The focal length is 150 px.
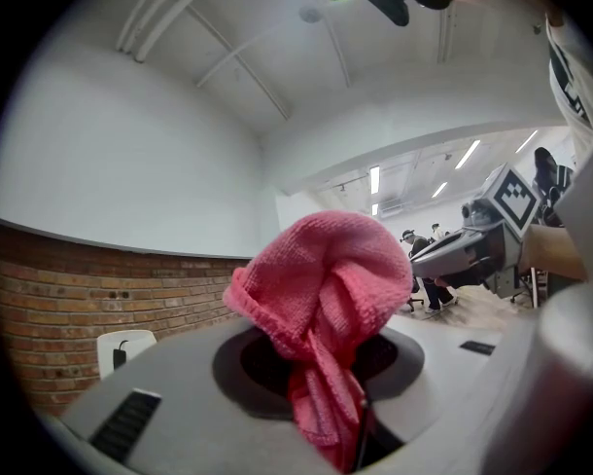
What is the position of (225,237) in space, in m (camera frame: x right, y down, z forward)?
(-0.518, 0.004, 1.016)

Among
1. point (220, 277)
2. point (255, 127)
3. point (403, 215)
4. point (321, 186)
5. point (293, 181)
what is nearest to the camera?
point (220, 277)

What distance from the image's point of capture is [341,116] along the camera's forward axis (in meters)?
1.205

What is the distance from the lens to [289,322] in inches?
2.83

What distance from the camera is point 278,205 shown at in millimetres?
1407

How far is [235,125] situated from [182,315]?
1.848 meters

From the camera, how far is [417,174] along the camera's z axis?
9.769 ft

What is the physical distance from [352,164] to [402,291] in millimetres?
1459

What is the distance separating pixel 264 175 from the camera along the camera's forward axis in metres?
1.620

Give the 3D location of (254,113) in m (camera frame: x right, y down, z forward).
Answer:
(-0.526, -1.461, 1.403)

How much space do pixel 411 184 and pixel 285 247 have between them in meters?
5.025

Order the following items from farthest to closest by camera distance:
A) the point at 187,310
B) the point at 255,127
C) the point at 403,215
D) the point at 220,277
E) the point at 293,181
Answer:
the point at 403,215 → the point at 255,127 → the point at 293,181 → the point at 220,277 → the point at 187,310

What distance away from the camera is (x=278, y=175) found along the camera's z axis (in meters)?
1.525

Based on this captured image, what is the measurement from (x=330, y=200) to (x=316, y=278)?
4024mm

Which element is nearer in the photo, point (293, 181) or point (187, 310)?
point (187, 310)

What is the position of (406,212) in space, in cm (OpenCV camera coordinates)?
(396.0, -89.8, 442.3)

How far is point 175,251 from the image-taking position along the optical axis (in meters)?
0.685

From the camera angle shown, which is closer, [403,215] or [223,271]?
[223,271]

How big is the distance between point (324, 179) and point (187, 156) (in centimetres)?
122.1

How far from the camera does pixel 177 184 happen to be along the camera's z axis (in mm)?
754

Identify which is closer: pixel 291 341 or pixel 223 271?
pixel 291 341

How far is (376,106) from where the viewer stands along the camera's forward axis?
103.0 cm

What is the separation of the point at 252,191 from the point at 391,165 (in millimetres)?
3035
